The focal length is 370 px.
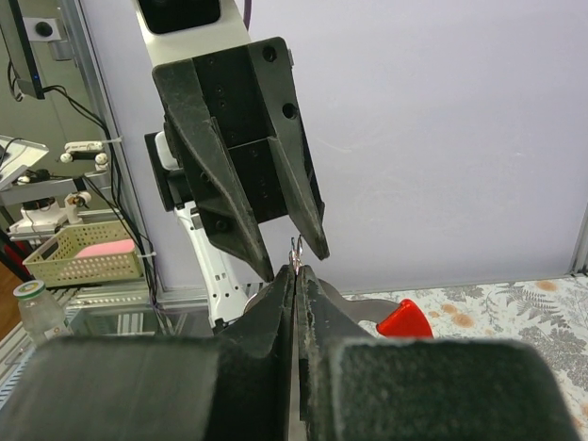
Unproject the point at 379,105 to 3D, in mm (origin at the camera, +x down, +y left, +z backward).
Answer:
(-227, -168, -725)

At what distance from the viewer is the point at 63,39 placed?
0.66 m

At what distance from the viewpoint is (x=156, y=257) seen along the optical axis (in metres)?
0.86

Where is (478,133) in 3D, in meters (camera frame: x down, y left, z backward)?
(-0.178, -0.376, -0.745)

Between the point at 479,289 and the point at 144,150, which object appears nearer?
the point at 144,150

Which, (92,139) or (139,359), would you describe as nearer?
(139,359)

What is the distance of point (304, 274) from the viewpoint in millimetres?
130

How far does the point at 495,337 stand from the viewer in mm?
669

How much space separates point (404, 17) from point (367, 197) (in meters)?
0.35

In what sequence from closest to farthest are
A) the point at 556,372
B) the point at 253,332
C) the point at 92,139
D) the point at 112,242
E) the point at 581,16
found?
the point at 253,332
the point at 556,372
the point at 581,16
the point at 112,242
the point at 92,139

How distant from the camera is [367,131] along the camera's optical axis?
29.37 inches

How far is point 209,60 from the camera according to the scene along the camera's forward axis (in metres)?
0.20

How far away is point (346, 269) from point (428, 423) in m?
0.87

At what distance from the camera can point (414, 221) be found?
32.60 inches

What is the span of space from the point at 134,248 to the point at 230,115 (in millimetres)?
817

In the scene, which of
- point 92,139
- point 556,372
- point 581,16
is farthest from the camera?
point 92,139

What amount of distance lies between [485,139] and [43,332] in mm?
920

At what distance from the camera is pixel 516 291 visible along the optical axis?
0.78 meters

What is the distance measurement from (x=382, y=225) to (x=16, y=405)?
2.731 ft

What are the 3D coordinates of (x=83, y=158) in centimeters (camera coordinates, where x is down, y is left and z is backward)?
(-29.7, 101.4, -178.1)

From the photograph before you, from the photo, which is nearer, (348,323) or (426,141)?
(348,323)

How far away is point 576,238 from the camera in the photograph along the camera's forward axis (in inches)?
33.27

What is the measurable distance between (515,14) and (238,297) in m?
0.69
